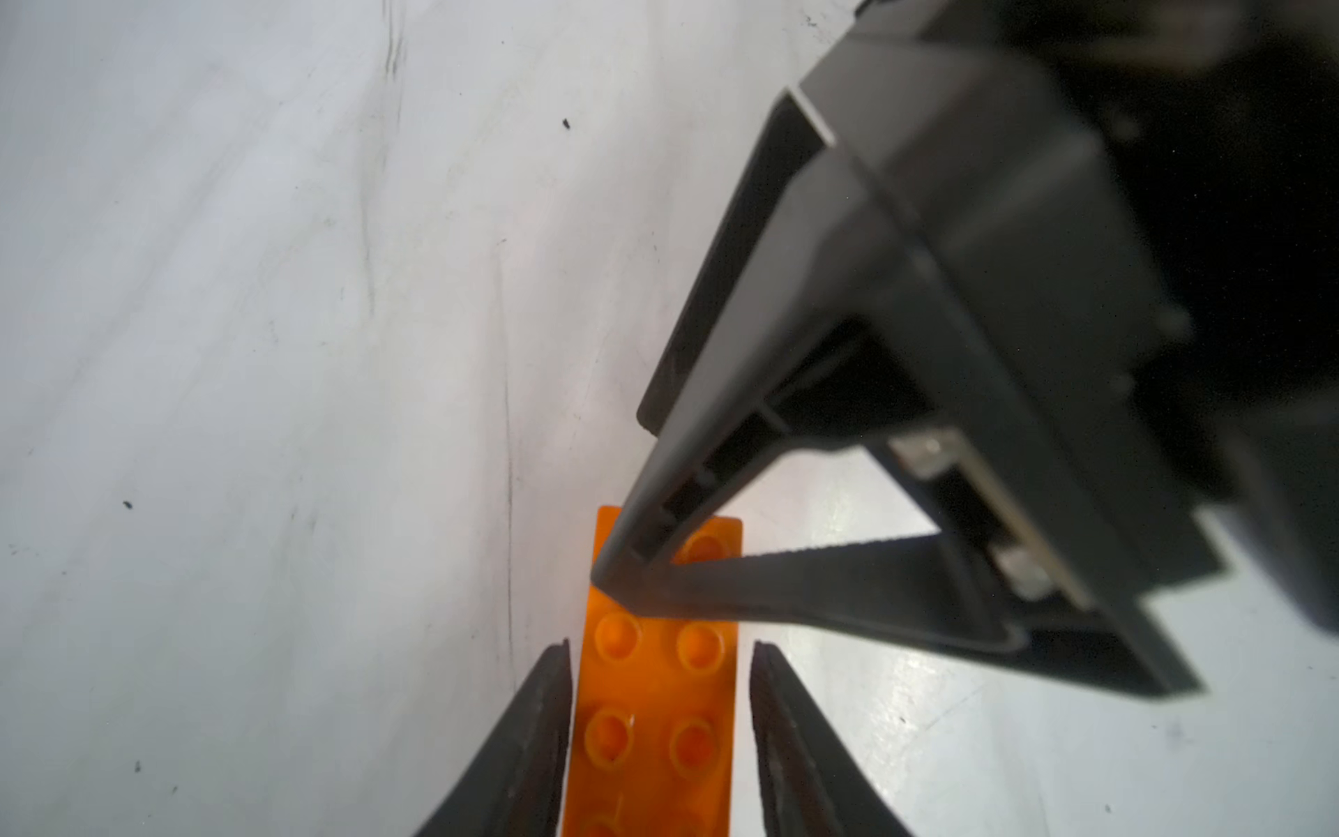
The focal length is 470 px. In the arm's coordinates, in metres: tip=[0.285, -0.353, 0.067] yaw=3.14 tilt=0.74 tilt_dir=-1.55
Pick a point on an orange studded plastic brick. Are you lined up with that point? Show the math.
Orange studded plastic brick: at (653, 734)
Where the gripper would land, going straight down: (664, 673)
Gap right in the image ≈ -0.002 m
Gap up in the image ≈ -0.007 m
Image right, in the arm's axes = (cos(yaw), sin(yaw)) = (cos(3.14), sin(3.14)) = (-1.000, 0.002)
Image up, in the arm's axes = (-sin(yaw), cos(yaw)) = (-0.002, -1.000)
Move = gap right × image right + gap up × image up = -0.002 × (-1.000, 0.002) + (-0.007) × (-0.002, -1.000) = (0.002, 0.007) m
New position = tip + move = (0.285, -0.353) + (0.002, 0.007) = (0.287, -0.346) m
Distance to move = √(0.002² + 0.007²) = 0.007 m
Lined up (within 0.02 m)? 0.007 < 0.02, so yes
